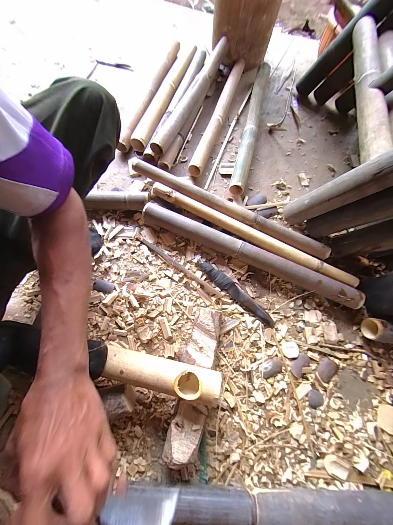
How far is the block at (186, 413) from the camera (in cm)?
46.8
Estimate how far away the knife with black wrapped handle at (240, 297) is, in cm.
55.2
